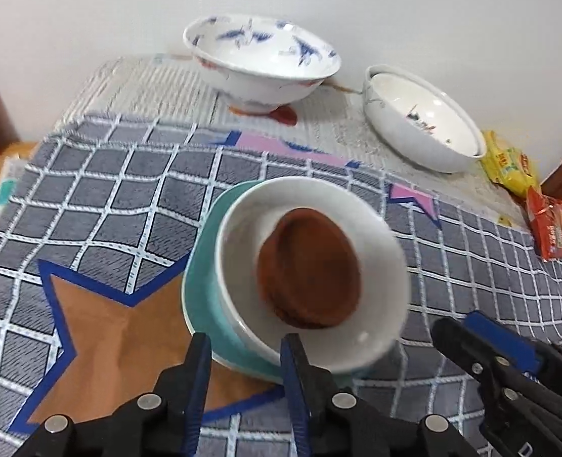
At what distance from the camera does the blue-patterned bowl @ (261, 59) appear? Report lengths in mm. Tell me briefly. Depth: 386 mm.
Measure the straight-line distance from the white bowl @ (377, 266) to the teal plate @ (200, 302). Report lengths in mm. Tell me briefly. Straight line: 118 mm.
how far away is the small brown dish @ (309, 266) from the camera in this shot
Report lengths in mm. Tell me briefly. About 183 mm from the camera.
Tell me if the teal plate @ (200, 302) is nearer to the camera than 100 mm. no
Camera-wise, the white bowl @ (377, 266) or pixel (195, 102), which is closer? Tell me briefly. Looks like the white bowl @ (377, 266).
